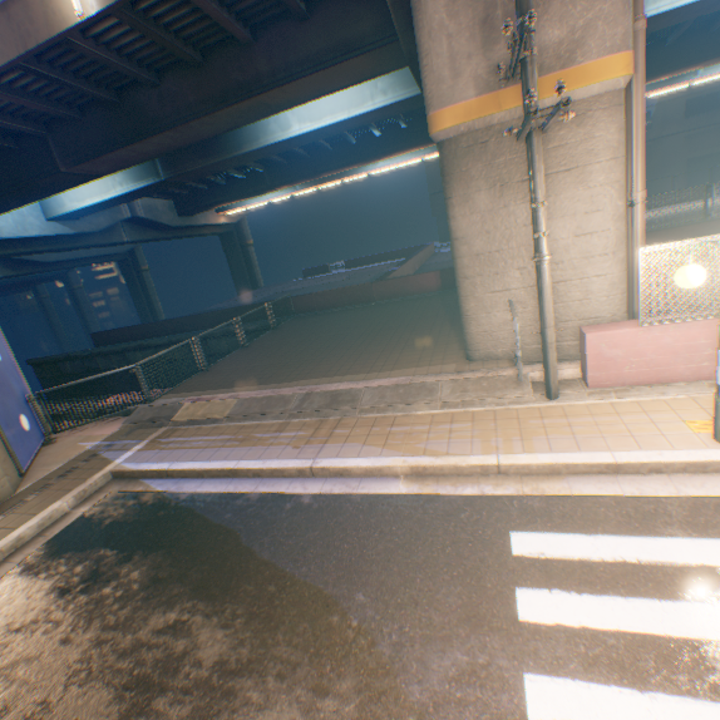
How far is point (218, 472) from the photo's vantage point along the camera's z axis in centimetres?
701

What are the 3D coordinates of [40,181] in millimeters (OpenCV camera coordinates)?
(-12358, -6909, 15155)

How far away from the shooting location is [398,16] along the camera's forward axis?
855 cm

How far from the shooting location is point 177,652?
13.0 feet

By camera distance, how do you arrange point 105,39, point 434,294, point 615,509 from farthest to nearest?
point 434,294
point 105,39
point 615,509

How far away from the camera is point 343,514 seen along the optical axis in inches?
215

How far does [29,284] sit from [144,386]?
62.2 meters

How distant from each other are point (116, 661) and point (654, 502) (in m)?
6.00

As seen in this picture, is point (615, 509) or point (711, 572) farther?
point (615, 509)

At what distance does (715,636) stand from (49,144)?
2078cm

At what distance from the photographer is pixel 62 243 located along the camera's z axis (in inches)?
963

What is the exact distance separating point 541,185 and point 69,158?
16572 millimetres

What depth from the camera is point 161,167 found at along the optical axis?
19.4 metres

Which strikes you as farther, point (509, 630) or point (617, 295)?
point (617, 295)

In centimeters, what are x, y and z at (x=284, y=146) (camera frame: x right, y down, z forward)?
(-352, -985, 1843)

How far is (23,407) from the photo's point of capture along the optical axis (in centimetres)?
928

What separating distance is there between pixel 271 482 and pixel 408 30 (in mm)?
9960

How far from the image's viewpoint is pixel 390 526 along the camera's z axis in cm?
507

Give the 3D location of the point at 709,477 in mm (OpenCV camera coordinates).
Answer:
(4055, 1366, 4797)

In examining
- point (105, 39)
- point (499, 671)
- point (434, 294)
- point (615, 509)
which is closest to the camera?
point (499, 671)

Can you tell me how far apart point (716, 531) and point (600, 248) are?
5108 millimetres

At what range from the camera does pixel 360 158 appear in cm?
2736

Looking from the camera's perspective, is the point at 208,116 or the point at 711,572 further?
the point at 208,116
